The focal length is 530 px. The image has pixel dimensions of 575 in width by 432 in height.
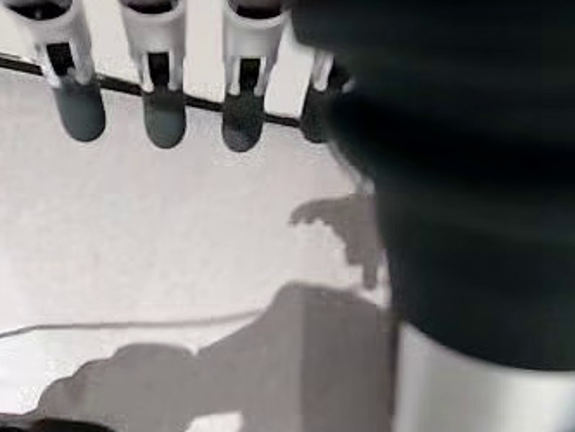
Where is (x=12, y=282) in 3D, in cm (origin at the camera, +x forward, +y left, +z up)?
(58.2, 31.9, -7.3)

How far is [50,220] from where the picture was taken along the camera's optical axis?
24.83 inches

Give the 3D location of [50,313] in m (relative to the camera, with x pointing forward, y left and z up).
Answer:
(0.584, 0.276, -0.110)

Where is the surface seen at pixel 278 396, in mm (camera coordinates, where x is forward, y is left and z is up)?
(635, 8, -221)

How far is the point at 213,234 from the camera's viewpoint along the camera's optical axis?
69.6 cm

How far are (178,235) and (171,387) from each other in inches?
7.72

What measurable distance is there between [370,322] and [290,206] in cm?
18.6

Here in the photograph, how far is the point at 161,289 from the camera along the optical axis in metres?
0.644

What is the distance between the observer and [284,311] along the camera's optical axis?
681mm

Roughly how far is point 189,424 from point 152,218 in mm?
264

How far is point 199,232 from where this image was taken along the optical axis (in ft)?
2.268

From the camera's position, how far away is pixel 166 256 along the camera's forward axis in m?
0.664

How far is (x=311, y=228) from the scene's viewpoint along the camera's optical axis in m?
0.736

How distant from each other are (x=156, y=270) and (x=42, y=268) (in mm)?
137

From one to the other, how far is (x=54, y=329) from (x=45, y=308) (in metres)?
0.027

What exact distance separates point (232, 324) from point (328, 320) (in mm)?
127

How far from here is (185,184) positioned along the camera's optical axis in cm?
71.2

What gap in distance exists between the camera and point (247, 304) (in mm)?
671
